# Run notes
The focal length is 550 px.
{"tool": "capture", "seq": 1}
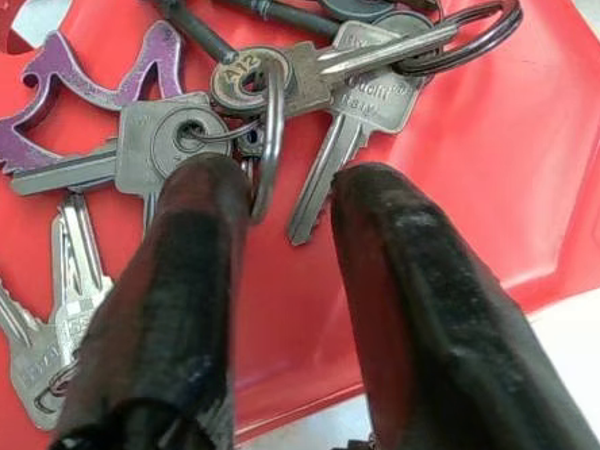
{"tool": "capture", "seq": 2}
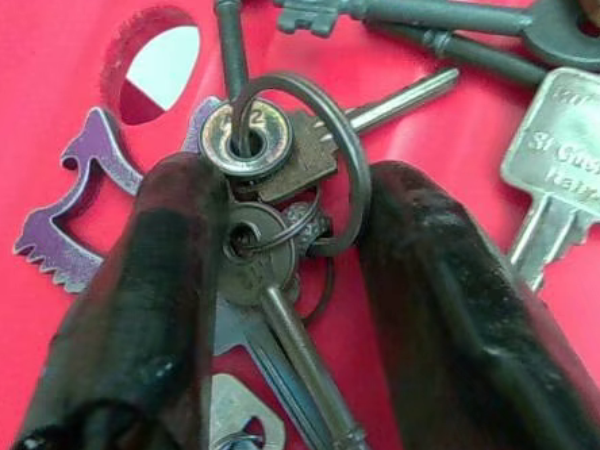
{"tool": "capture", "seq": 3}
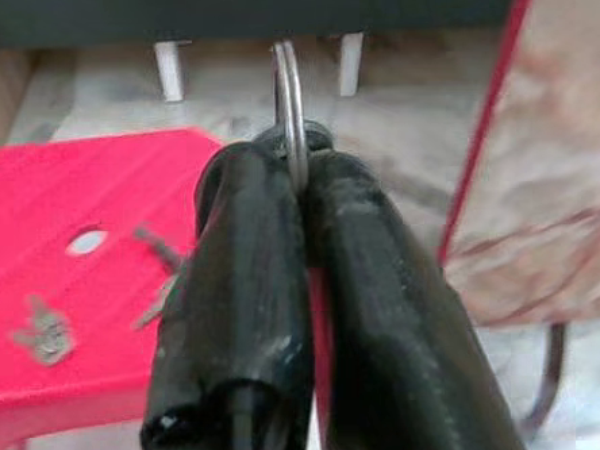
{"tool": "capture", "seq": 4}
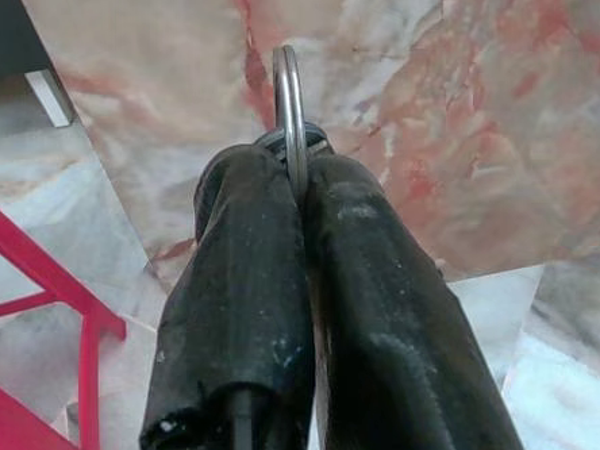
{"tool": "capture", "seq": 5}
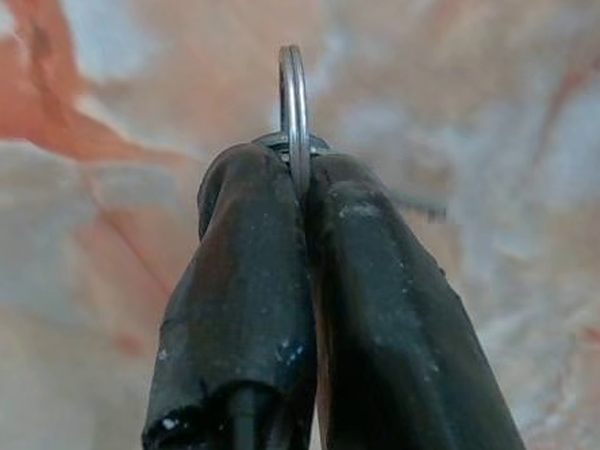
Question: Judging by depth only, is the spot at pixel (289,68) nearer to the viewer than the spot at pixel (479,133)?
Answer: Yes

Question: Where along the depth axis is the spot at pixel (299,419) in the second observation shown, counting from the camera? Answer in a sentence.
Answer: It's 10.3 centimetres away.

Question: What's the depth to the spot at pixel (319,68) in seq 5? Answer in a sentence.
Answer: I'd estimate 12.6 centimetres.

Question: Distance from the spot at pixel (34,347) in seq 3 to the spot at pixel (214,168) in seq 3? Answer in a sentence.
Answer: It's about 34.3 centimetres.

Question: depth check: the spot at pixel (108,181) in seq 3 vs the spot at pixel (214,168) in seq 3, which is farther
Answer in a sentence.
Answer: The spot at pixel (108,181) in seq 3 is further.

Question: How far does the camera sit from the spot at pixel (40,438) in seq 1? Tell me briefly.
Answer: Close to 12.0 centimetres.

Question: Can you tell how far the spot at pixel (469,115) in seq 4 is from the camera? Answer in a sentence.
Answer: The depth is 45.7 centimetres.

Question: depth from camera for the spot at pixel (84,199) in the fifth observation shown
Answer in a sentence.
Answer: The camera is 14.4 centimetres from the spot at pixel (84,199) in the fifth observation shown.

